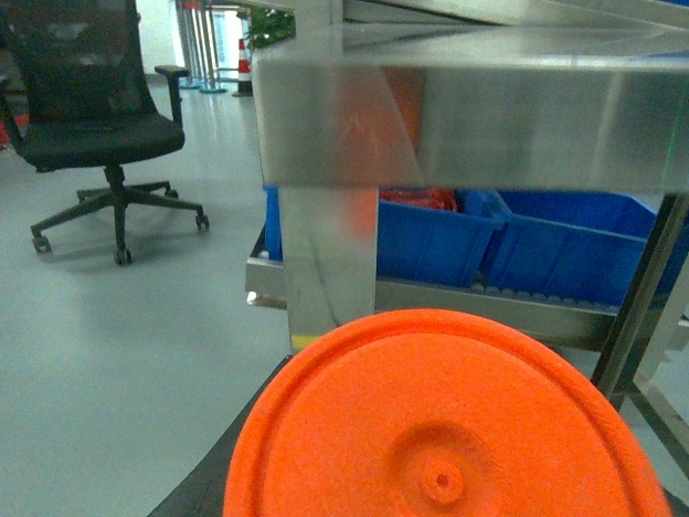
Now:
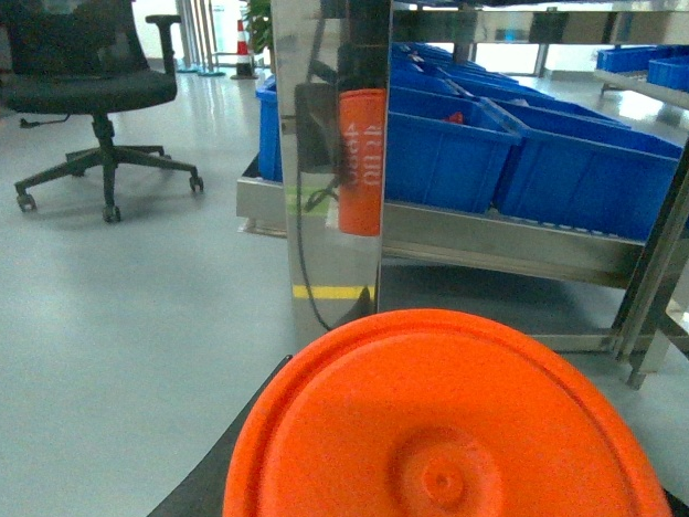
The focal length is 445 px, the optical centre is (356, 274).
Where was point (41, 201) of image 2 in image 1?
[55, 241]
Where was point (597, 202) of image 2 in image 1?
[574, 275]
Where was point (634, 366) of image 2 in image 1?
hidden
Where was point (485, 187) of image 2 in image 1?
[471, 264]
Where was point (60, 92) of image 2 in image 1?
[76, 148]
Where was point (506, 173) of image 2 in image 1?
[490, 250]
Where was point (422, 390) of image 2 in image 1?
moved
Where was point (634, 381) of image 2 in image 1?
hidden
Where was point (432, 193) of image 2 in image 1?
[422, 269]
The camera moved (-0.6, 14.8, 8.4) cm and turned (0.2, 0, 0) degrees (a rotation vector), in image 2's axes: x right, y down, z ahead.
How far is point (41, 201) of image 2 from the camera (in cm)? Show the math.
Match in image 1: (55, 241)
Lens distortion: small
Without the rotation = (55, 241) rotated by (-0.2, 0, 0) degrees = (55, 243)
Shift in y = 243 - 201 = 42 px
Pixels from centre = 243 - 274 = -31 px
Depth = (focal length · move down - pixels from centre · move ahead) / shift = (445 · 14.8 - (-31) · 8.4) / 42 = (6586 - (-260.4)) / 42 = 6846.4 / 42 = 163.0 cm
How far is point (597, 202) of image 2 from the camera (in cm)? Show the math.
Match in image 1: (574, 275)
Lens distortion: small
Without the rotation = (574, 275) rotated by (-0.2, 0, 0) degrees = (574, 277)
Shift in y = 277 - 202 = 75 px
Pixels from centre = 277 - 274 = 3 px
Depth = (focal length · move down - pixels from centre · move ahead) / shift = (445 · 14.8 - 3 · 8.4) / 75 = (6586 - 25.2) / 75 = 6560.8 / 75 = 87.5 cm
